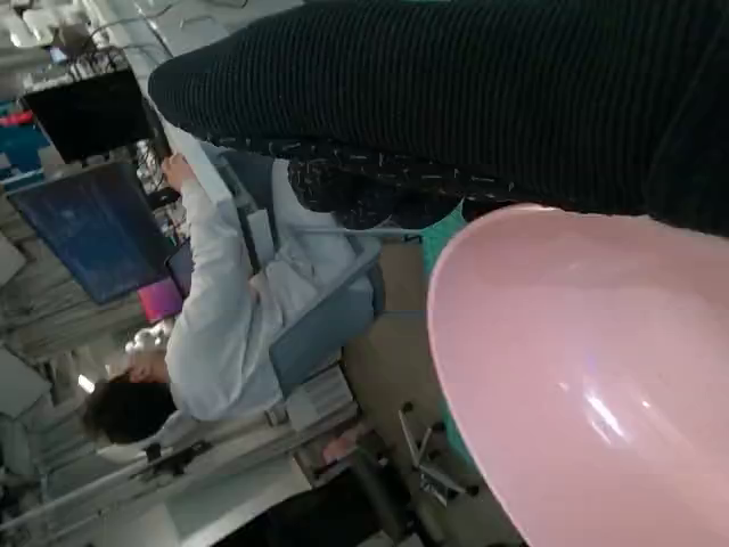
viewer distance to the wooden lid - not in frame
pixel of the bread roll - not in the image
the seated person depth estimate - 95.9 centimetres
